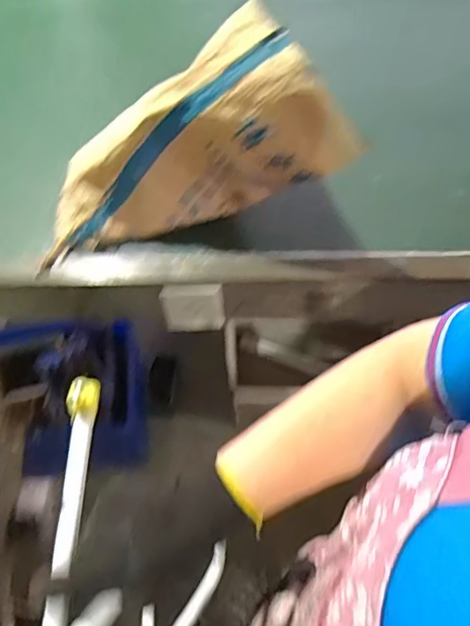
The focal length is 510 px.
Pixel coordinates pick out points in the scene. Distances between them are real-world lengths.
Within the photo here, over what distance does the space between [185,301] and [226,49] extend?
35.5 centimetres

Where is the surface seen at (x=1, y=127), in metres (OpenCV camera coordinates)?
(-0.619, -0.491, 1.387)

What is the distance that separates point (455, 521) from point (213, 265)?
586mm

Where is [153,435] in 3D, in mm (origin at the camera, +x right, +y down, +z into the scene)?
(-238, 359, 1496)

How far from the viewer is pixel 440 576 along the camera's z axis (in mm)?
196

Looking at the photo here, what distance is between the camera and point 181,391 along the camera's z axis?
1895 mm

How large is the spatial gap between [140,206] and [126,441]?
2.697 ft

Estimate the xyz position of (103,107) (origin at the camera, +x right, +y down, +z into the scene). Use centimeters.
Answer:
(-37.7, -58.9, 150.1)

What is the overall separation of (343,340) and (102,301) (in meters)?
1.090

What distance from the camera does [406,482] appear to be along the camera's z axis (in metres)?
0.254

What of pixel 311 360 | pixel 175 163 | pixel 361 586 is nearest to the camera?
pixel 361 586

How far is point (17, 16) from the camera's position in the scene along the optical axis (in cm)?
129.3

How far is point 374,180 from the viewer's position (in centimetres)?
94.4

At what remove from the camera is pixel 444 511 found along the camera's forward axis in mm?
212

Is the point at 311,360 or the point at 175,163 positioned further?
the point at 311,360

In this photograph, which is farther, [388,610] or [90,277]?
[90,277]

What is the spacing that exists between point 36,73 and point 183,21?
0.418 meters

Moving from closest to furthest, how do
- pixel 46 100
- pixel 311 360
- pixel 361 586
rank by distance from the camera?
pixel 361 586 < pixel 46 100 < pixel 311 360

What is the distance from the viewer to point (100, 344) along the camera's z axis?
1301mm

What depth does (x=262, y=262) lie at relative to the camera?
77.2 centimetres

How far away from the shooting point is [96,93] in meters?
1.471

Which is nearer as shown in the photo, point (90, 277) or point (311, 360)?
point (90, 277)

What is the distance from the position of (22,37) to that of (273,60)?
0.962 meters
